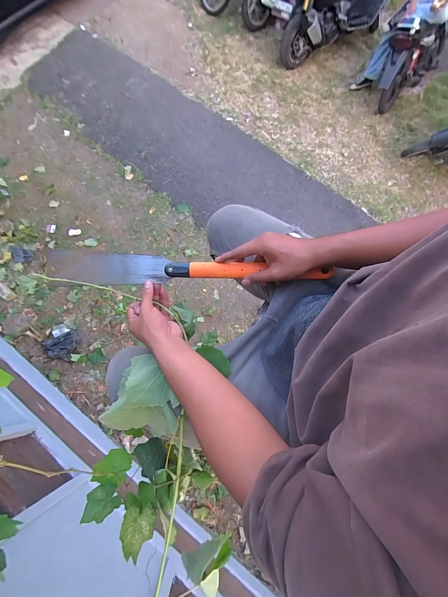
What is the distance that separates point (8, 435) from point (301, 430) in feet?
5.34

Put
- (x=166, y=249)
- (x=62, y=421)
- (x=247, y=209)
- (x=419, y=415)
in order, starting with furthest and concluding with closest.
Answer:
1. (x=166, y=249)
2. (x=62, y=421)
3. (x=247, y=209)
4. (x=419, y=415)

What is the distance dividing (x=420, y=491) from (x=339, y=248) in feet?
1.16

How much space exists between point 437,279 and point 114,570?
4.545 ft

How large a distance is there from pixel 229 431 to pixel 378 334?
215 mm

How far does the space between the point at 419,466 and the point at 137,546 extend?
54.3 cm

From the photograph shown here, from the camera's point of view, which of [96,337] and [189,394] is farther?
[96,337]

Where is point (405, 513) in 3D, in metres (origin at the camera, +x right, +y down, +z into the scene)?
(0.092, 0.109, 0.132)

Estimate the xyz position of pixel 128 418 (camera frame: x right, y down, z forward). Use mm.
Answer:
(-170, 216, 466)

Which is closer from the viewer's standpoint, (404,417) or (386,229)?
(404,417)

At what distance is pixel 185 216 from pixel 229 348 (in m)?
2.43

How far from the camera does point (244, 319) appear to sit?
2.31 m

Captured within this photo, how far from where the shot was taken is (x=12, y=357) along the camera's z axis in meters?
2.06

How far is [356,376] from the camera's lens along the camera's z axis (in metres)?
0.21

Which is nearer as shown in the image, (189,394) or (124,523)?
(189,394)

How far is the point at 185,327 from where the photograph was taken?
51.2cm

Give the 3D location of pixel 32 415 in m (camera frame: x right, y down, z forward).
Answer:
(-1.133, 0.695, 1.539)

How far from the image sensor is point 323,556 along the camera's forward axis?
0.582 ft

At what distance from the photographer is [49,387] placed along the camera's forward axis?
2.01 m

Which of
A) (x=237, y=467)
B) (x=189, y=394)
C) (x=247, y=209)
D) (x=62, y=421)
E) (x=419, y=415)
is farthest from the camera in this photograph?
(x=62, y=421)

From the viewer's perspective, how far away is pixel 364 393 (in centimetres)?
19.3

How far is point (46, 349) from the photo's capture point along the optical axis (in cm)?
217.9

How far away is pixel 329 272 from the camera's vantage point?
481mm
